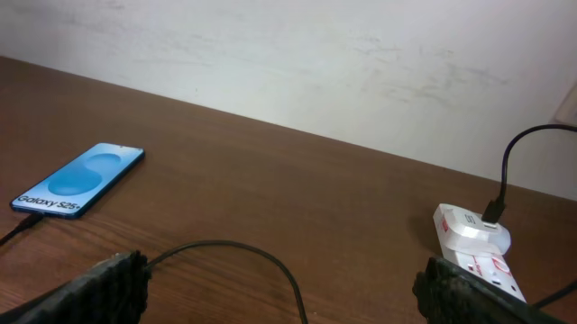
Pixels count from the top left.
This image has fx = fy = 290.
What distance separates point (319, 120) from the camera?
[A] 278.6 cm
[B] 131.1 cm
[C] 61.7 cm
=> C
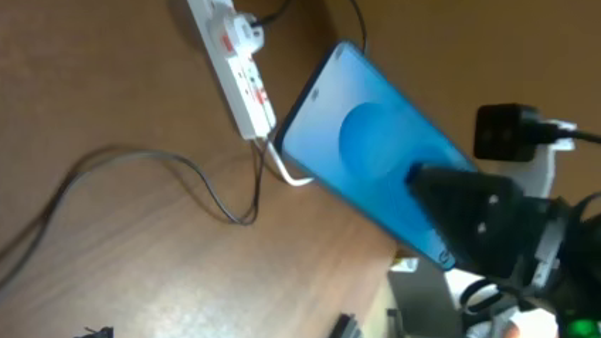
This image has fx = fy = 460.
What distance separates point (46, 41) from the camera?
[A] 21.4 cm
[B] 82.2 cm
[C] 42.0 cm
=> C
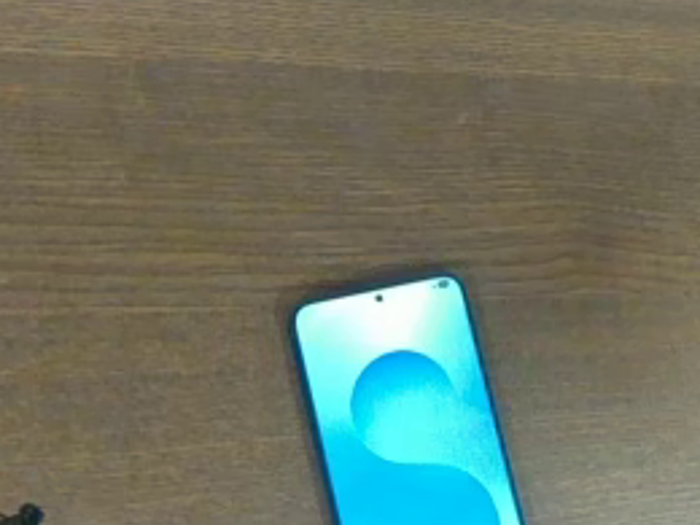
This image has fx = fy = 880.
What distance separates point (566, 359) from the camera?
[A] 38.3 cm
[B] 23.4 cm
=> A
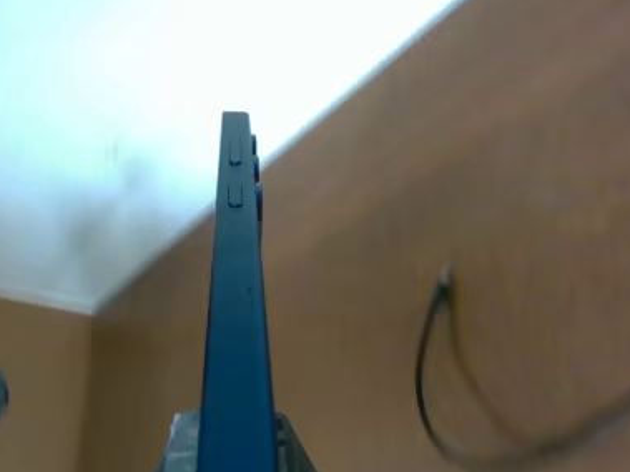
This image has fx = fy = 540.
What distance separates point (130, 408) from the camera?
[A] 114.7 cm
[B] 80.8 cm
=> B
